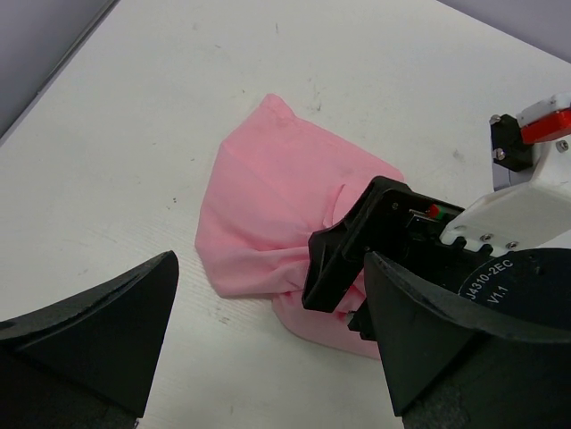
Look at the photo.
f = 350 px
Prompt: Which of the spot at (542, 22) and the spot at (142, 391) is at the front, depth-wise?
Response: the spot at (142, 391)

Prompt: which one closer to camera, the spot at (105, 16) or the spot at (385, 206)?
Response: the spot at (385, 206)

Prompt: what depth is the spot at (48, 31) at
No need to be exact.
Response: 17 inches

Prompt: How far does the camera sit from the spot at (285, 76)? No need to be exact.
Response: 18 inches

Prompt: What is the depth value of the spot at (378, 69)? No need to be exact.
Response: 19 inches

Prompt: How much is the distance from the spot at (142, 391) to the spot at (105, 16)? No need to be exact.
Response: 19 inches

